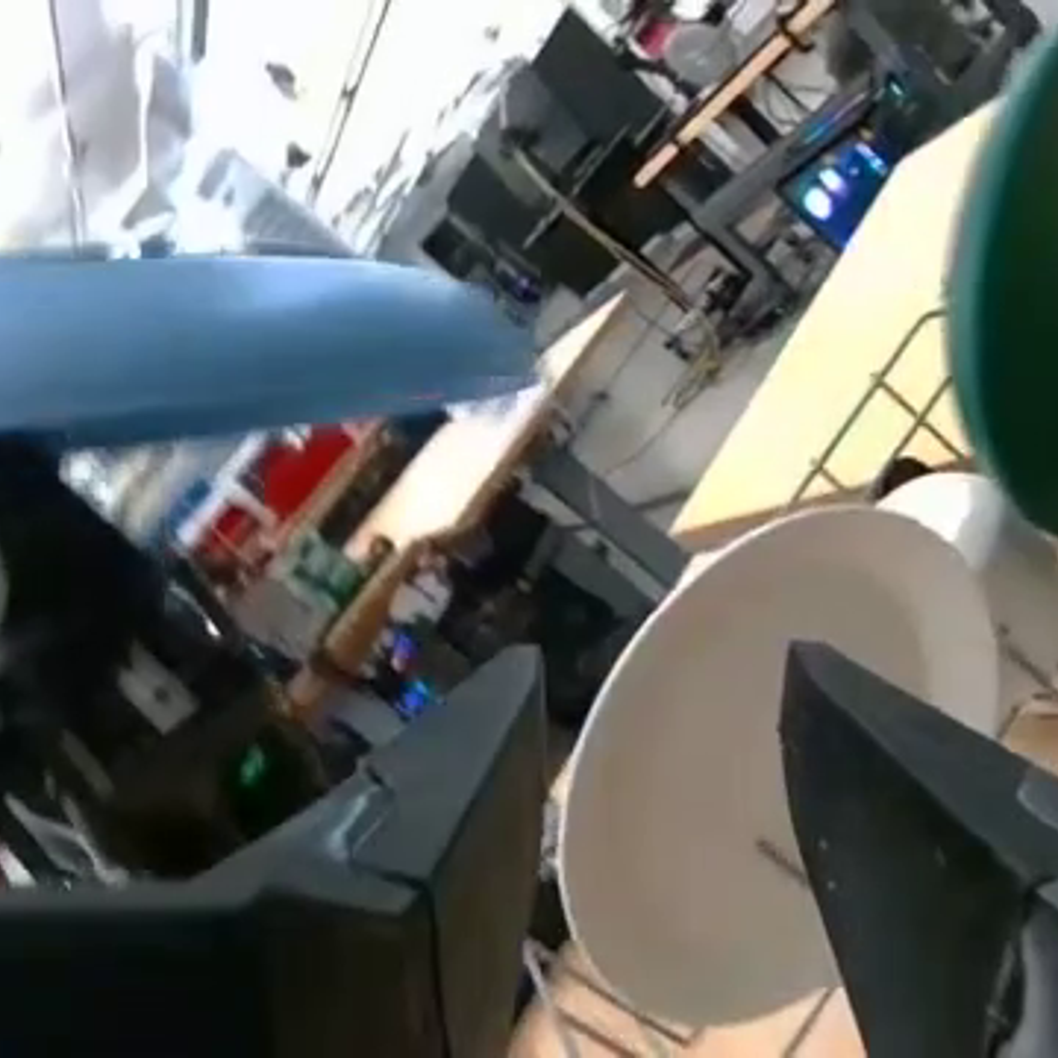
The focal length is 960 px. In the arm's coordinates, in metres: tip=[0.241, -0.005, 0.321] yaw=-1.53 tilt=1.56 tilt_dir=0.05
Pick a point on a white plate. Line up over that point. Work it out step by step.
White plate: at (695, 924)
Spot straight below the gripper: right of the image
Error right in the image ~ -0.164 m
Error up in the image ~ 0.213 m
Image right, in the arm's axes = (cos(yaw), sin(yaw)) = (cos(-1.53), sin(-1.53)) = (0.041, -0.999)
Image up, in the arm's axes = (-sin(yaw), cos(yaw)) = (0.999, 0.041)
Move = error right * image right + error up * image up = -0.164 * (0.041, -0.999) + 0.213 * (0.999, 0.041) = (0.206, 0.173) m
New position = tip + move = (0.241, -0.005) + (0.206, 0.173) = (0.447, 0.168) m
Length of the move = sqrt(0.206**2 + 0.173**2) = 0.269 m
Lined up already (within 0.02 m)? 0.269 >= 0.02, so no
